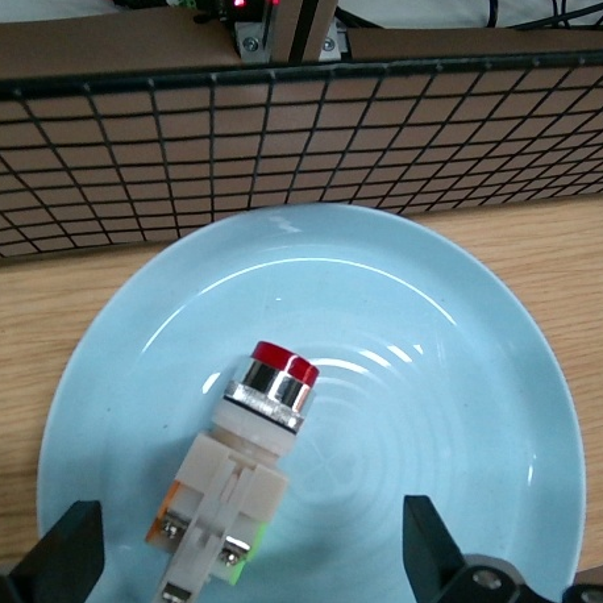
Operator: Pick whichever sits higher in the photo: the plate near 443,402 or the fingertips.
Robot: the plate near 443,402
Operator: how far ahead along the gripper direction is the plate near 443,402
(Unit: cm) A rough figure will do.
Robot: 3
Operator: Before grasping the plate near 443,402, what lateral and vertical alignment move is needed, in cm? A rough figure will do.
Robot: 7 to the right / 3 up
